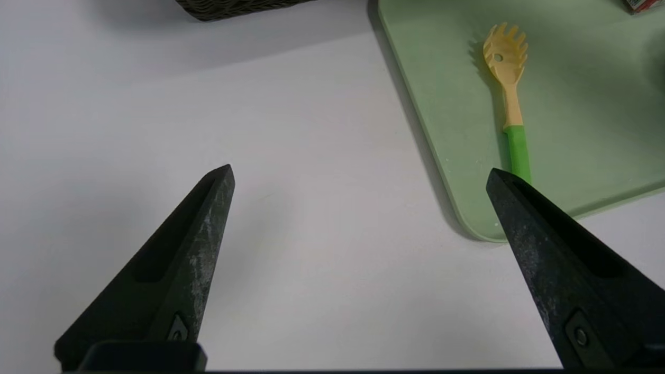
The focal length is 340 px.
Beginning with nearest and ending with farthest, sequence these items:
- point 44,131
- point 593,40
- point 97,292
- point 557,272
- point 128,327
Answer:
1. point 128,327
2. point 557,272
3. point 97,292
4. point 44,131
5. point 593,40

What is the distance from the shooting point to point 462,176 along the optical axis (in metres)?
0.295

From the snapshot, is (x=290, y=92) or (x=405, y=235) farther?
(x=290, y=92)

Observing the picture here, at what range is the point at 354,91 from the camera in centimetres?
31.2

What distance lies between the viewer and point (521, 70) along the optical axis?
311 millimetres

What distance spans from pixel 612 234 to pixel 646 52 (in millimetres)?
196

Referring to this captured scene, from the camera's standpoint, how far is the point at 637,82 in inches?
13.00

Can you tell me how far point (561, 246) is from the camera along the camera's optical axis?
0.086 metres

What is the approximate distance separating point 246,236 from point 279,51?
173 mm

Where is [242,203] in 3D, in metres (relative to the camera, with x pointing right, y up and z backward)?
(-0.075, -0.014, -0.282)

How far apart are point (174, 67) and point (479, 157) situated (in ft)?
0.937

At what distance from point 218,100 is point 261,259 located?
0.146 m

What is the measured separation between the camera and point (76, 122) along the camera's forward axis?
291 millimetres

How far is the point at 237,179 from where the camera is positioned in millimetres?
286

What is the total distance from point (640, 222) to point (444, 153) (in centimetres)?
18.4

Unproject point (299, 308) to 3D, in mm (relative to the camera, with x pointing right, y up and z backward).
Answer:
(-26, -95, -264)

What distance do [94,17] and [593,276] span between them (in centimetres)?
41.1

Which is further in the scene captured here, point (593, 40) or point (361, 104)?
point (593, 40)

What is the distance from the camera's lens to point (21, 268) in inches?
10.23

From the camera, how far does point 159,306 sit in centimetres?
6.9

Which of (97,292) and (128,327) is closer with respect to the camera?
(128,327)

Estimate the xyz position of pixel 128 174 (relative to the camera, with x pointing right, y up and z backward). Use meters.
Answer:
(-0.170, 0.010, -0.282)

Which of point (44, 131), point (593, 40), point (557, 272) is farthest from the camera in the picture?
point (593, 40)
